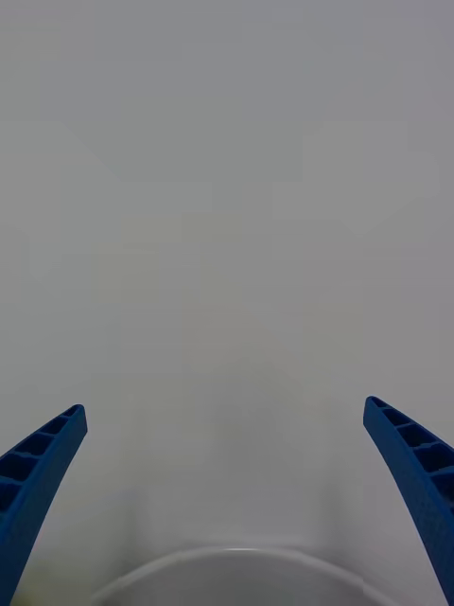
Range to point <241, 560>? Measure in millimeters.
211
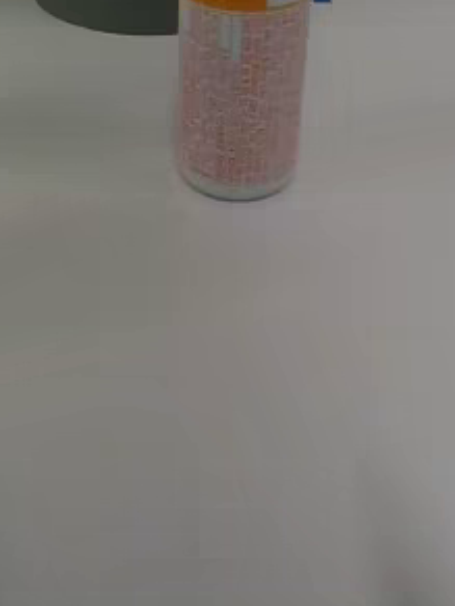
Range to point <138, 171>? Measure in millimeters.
361
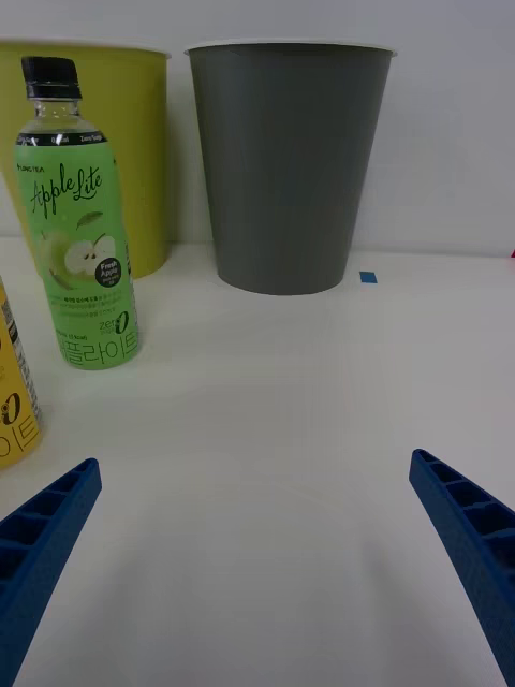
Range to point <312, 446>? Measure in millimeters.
262
